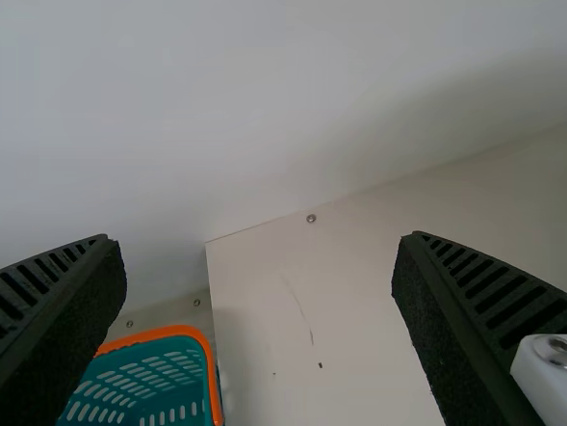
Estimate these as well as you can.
How far does the camera sit from the point at (340, 23)? Use centimetres. Roughly is fine. Don't use digits.
thirty-six centimetres
From this vantage point, how far off is the teal basket at pixel (169, 331)? Use centimetres. Roughly is fine. Don't use digits.
forty-eight centimetres
In the actual world, the point at (271, 397) is how far from the teal basket at pixel (169, 331)? Use centimetres. Roughly is fine. Don't use digits.
fifteen centimetres
As seen in the photo, which lies farther from the camera: the point at (116, 173) or the point at (182, 65)?
the point at (116, 173)
Can you tell me which is farther away, the point at (513, 407) or the point at (413, 421)?
the point at (413, 421)
How far does the point at (348, 135) sit from the point at (340, 23)? Use centimetres. Roughly is fine. Don't use digits.
fifteen centimetres
